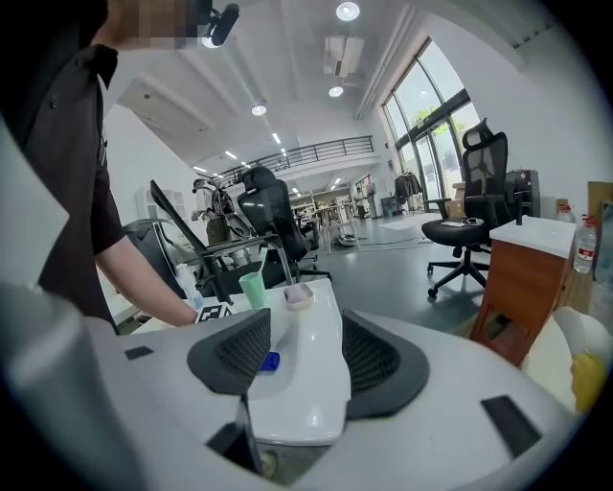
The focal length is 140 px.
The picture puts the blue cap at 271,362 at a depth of 197 millimetres.
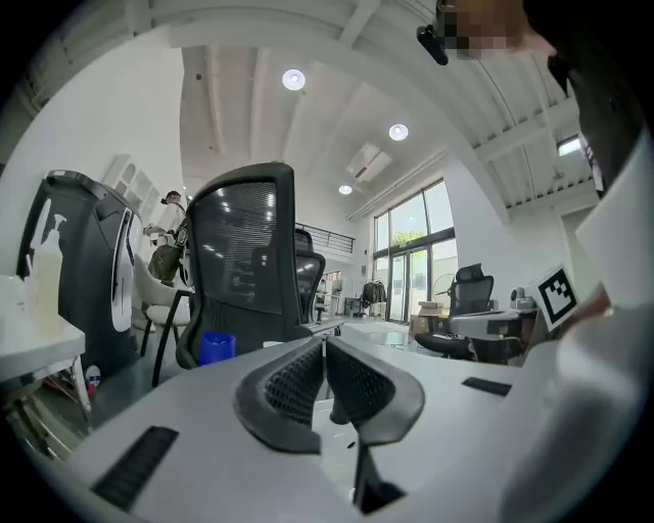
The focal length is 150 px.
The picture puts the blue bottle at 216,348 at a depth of 171 millimetres.
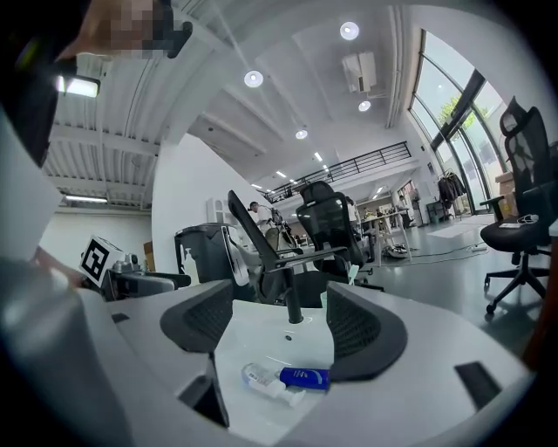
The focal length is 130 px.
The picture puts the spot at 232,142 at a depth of 5722 millimetres.
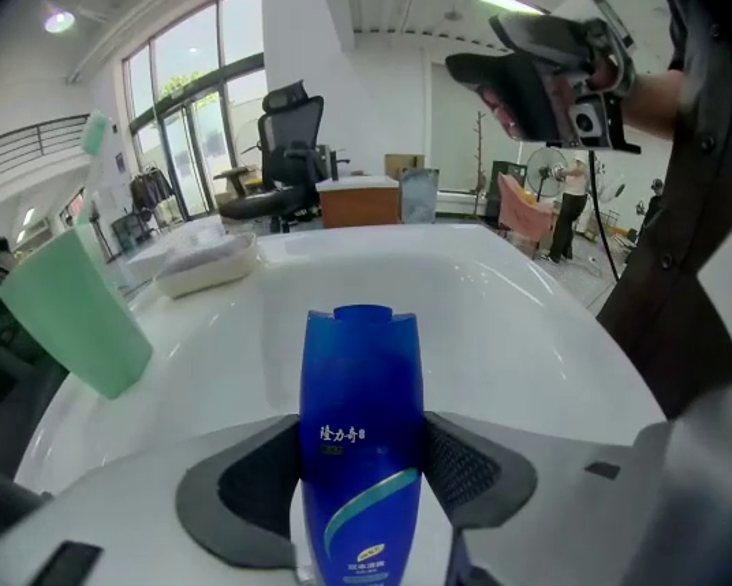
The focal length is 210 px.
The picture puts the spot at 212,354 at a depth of 125 millimetres.
